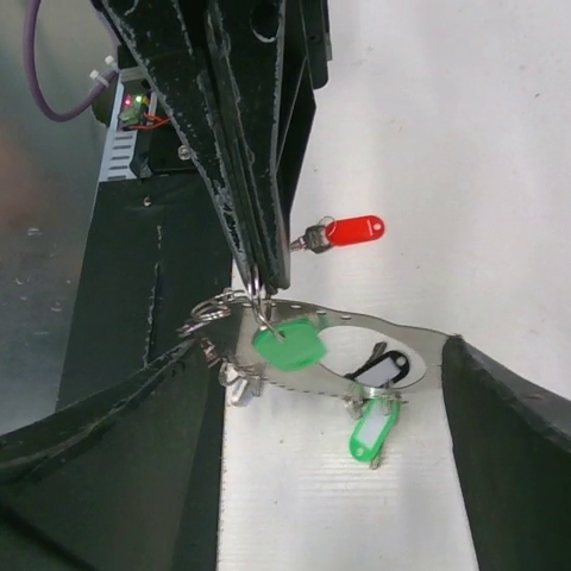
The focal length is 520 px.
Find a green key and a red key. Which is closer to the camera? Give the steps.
Green key: pixel (283, 350), depth ≈ 18.9 cm
Red key: pixel (353, 231), depth ≈ 41.3 cm
Compare the depths: 18.9 < 41.3
Closer: green key
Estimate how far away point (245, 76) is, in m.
0.142
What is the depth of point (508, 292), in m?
0.389
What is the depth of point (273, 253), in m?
0.166
